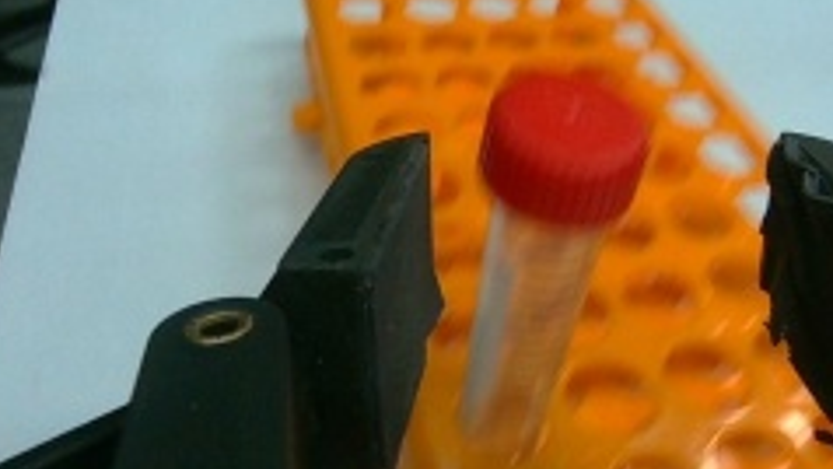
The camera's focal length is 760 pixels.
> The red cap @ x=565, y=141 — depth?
3.6 inches
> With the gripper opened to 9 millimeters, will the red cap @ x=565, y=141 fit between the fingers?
nope
